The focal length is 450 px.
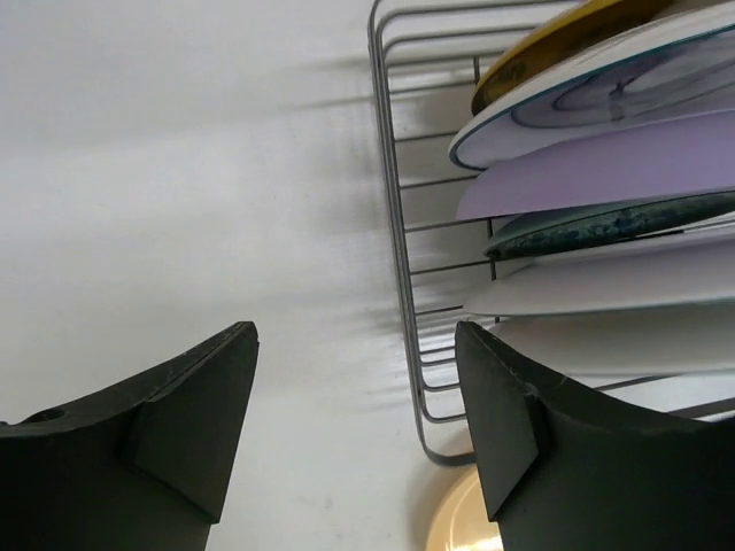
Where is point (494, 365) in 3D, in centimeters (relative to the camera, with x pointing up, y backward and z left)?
(-1.9, -10.2, -2.8)

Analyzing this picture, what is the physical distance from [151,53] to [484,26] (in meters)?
0.22

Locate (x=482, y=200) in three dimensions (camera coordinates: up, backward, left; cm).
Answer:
(3.9, -21.2, -5.3)

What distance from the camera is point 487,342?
118mm

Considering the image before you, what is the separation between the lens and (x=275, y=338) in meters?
0.34

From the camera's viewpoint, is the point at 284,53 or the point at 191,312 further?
the point at 191,312

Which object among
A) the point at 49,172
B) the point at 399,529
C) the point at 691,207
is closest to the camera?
the point at 691,207

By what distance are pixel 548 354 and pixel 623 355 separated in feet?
0.09

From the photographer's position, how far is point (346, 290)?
33.6 centimetres

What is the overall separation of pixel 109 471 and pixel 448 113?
0.30 metres

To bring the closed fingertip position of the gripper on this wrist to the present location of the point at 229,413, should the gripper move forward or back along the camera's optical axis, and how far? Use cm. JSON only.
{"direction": "back", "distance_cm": 2.8}

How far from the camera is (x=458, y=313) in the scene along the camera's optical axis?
352 mm

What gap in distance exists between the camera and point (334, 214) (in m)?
0.32

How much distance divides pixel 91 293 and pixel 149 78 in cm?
15.2

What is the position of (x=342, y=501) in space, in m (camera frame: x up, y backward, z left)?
(-0.185, -0.378, 0.024)

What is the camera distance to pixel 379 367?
1.163ft

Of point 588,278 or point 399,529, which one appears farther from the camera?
point 399,529

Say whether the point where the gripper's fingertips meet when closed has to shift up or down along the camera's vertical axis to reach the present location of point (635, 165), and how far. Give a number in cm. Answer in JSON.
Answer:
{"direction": "up", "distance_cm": 5.7}

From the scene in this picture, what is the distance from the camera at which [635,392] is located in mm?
391

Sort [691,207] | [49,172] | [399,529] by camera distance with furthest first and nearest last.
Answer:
1. [399,529]
2. [49,172]
3. [691,207]

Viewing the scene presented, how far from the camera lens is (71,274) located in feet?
1.01

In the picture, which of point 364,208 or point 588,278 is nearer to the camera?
point 588,278

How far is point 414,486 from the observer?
38.3 centimetres

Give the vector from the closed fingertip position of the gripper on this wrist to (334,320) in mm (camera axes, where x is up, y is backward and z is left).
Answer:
(-13, -191, 21)

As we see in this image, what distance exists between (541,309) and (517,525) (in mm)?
122

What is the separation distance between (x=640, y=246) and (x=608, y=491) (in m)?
0.17

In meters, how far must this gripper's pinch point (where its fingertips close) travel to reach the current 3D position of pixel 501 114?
0.11
